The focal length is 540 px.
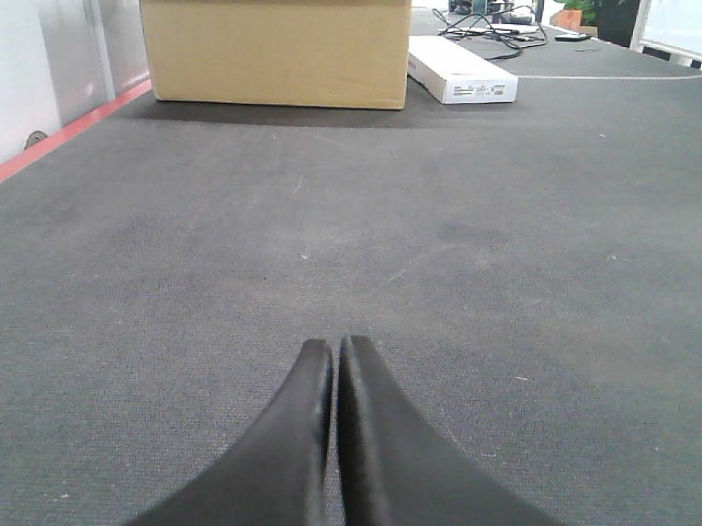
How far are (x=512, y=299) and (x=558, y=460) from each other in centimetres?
15.6

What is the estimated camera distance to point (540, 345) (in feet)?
1.253

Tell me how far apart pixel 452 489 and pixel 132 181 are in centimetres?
65.0

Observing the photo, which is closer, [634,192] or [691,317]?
[691,317]

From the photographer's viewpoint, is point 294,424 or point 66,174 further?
point 66,174

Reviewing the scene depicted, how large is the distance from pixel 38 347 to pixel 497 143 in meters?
0.654

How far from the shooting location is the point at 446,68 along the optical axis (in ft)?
3.520

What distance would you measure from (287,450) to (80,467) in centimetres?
26.8

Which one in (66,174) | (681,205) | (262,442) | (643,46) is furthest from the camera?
(643,46)

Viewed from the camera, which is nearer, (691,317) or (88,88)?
(691,317)

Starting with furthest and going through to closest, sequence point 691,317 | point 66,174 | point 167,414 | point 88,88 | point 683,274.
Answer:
point 88,88, point 66,174, point 683,274, point 691,317, point 167,414

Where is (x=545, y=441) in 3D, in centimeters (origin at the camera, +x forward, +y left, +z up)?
(30.8, -11.7, -11.4)

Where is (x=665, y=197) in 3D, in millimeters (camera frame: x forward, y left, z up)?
(621, -372, 47)

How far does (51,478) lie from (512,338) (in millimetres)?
298

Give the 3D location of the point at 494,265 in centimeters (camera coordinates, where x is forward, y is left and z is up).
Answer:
(48.1, -13.9, -2.4)

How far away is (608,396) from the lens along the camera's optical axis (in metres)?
0.339

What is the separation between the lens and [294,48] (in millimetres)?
934

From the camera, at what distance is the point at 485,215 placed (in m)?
0.576

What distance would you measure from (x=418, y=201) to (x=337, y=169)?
13.8cm

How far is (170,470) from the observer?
28.8 centimetres

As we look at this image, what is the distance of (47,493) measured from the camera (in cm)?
27.6

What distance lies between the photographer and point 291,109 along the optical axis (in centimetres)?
97.1

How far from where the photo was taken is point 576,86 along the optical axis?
3.810ft
